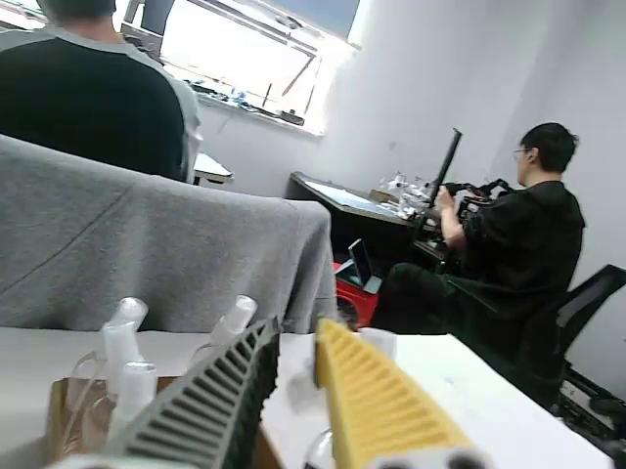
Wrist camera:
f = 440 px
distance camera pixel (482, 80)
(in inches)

120.9 in

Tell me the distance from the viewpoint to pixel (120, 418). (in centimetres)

25.4 cm

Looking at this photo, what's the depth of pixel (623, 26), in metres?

2.701 m

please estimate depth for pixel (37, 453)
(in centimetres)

36.7 cm

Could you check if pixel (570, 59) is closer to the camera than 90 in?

No

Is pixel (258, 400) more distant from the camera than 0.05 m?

Yes

